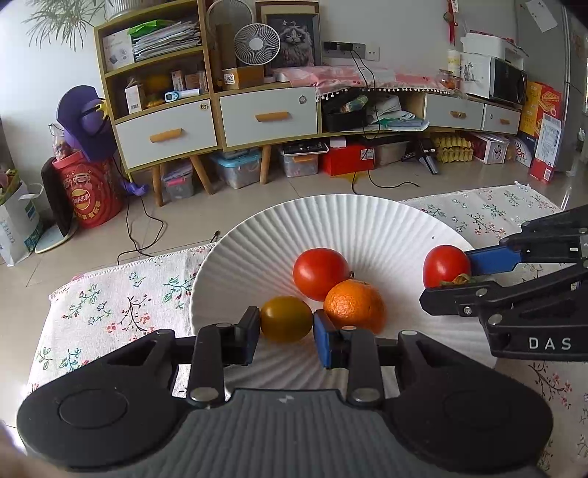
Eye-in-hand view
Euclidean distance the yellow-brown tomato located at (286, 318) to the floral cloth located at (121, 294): 170 mm.
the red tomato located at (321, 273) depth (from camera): 174 mm.
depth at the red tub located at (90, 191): 852 mm.
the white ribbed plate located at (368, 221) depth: 224 mm.
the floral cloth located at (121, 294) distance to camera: 216 mm.
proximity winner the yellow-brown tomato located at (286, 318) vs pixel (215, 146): The yellow-brown tomato located at (286, 318).
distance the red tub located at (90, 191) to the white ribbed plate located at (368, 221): 1063 mm.
